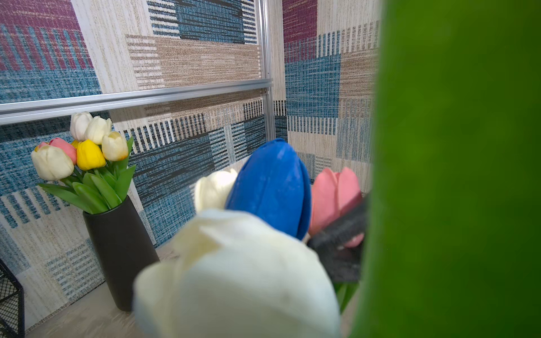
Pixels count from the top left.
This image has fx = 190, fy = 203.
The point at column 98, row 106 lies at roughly 37.4cm from the camera.
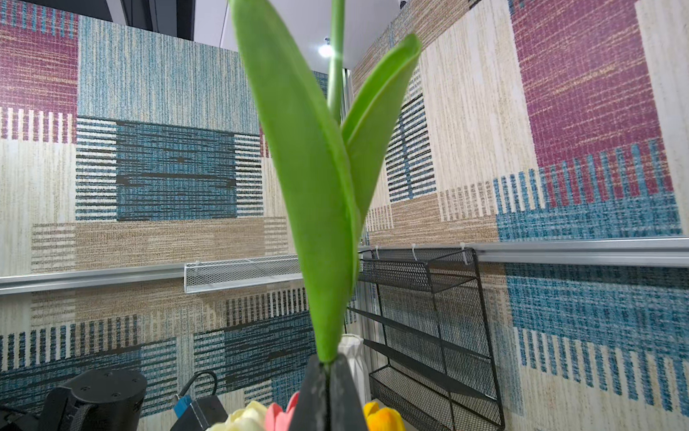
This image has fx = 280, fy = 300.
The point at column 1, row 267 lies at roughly 48.5cm from the camera.
